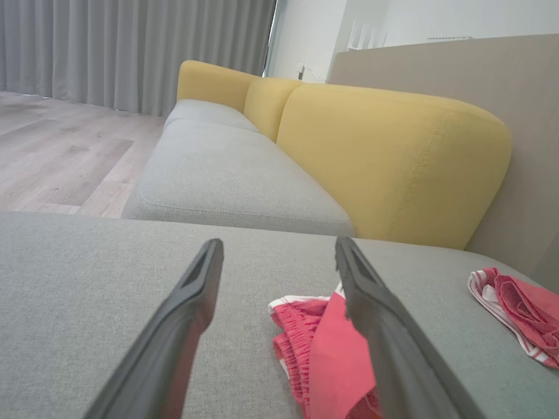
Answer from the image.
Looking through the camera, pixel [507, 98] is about 779 millimetres away.
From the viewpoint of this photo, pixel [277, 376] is 233 millimetres away.
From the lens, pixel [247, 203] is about 660 millimetres away.
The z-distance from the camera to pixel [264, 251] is 415 millimetres.
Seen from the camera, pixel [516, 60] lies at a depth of 762 millimetres.
